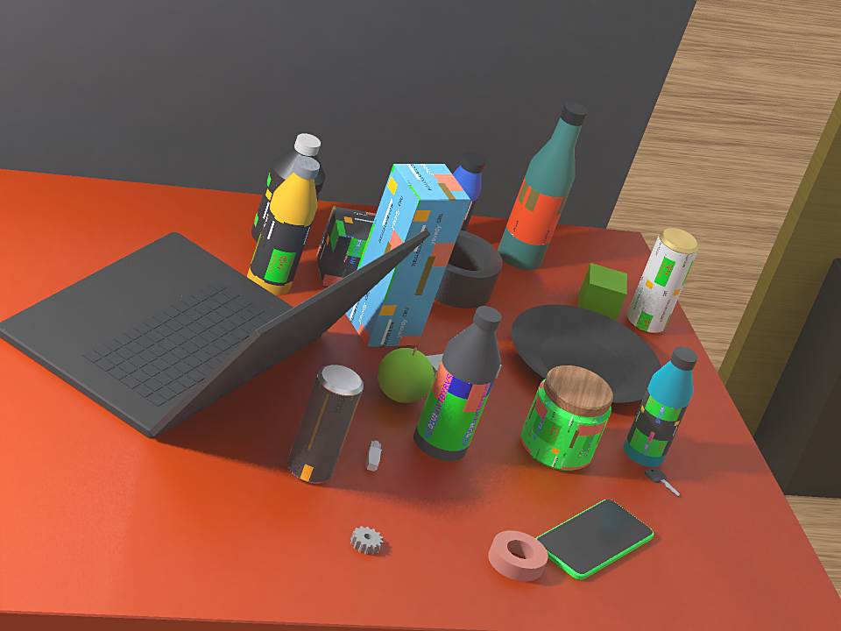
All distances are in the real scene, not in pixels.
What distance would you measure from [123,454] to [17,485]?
14.4 cm

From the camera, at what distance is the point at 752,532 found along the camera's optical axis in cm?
355.7

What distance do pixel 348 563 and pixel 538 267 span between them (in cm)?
73.8

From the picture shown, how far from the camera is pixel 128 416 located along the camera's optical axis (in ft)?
11.028

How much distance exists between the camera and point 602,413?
11.513 feet

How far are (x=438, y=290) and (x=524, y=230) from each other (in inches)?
6.56

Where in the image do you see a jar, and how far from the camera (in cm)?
(567, 418), 349.7 cm

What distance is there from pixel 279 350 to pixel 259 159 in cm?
55.0

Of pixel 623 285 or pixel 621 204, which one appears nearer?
pixel 623 285

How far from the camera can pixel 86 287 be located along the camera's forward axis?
11.608 feet

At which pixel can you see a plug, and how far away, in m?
(373, 456), 3.432 m

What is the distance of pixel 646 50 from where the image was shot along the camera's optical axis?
4.005 m

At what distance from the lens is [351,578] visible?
326.1 centimetres

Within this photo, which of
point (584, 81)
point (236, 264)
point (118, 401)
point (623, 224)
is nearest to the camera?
point (118, 401)

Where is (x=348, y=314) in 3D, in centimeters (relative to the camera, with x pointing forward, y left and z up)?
(367.1, 8.8, 0.2)

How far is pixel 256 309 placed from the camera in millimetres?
3604

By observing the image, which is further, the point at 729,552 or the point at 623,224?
the point at 623,224

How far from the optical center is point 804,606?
346.8cm

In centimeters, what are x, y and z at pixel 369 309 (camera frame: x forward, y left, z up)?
(362.6, 6.2, 0.7)
